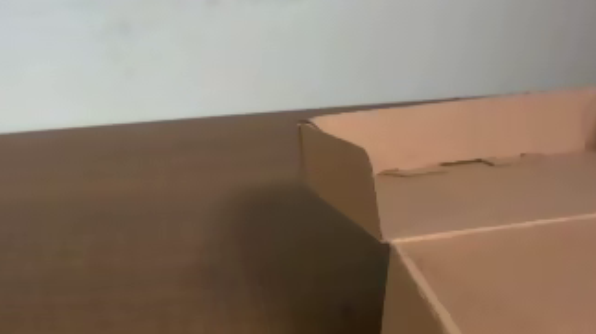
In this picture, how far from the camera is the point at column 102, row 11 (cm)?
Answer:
About 55.5 centimeters.
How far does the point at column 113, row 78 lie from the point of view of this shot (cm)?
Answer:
Roughly 58.9 centimeters.
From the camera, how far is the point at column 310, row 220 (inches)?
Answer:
17.6 inches from the camera.
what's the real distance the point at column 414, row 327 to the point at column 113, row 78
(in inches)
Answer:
17.9 inches or so.
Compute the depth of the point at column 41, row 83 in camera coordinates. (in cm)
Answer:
That's 57.8 centimeters.
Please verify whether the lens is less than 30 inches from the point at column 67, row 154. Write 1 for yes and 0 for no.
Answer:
1
